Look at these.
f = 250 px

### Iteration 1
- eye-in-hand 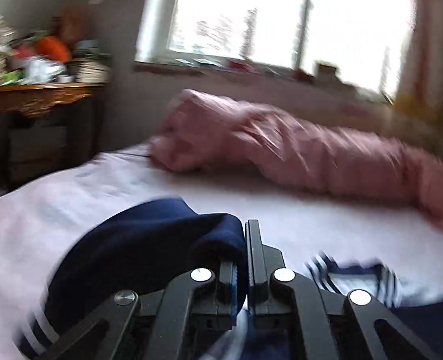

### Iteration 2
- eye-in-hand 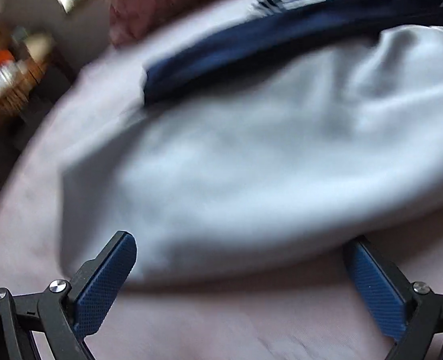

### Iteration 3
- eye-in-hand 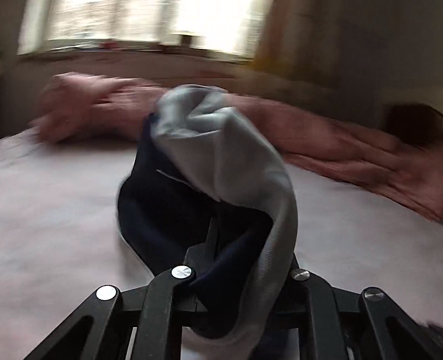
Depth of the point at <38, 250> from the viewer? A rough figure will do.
12 in.
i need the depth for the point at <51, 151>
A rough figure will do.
26 in.
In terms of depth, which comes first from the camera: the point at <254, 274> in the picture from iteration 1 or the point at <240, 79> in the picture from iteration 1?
The point at <254, 274> in the picture from iteration 1.
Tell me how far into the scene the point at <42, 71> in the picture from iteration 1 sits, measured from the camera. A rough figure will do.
31 in.
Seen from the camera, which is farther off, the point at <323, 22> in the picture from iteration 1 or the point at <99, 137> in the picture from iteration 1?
The point at <99, 137> in the picture from iteration 1.
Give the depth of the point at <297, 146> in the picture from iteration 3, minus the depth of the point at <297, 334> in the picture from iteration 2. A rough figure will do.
33 in.
